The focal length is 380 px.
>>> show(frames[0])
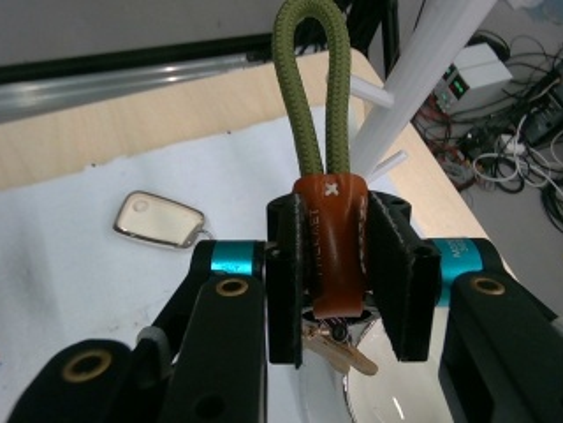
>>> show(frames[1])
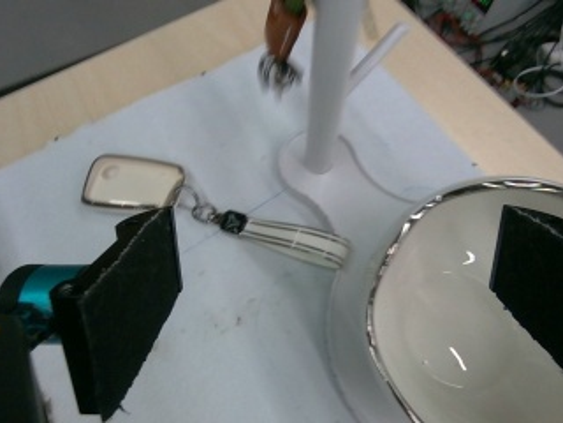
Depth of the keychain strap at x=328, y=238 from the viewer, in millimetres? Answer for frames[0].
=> 92 millimeters
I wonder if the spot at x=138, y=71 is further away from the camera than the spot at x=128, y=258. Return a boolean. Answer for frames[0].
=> True
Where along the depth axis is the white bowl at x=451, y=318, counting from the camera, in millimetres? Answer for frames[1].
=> 230 millimeters
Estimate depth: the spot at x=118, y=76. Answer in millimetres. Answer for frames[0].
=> 1157 millimeters
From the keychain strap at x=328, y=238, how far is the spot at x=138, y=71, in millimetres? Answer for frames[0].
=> 1252 millimeters
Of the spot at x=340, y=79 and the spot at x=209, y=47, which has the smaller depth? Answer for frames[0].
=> The spot at x=340, y=79
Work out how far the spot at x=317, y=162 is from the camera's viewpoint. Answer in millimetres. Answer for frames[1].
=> 262 millimeters
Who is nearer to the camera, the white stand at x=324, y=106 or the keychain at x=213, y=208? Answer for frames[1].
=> The white stand
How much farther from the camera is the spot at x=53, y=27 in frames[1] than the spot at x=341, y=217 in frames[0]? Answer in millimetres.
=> 1104 millimeters
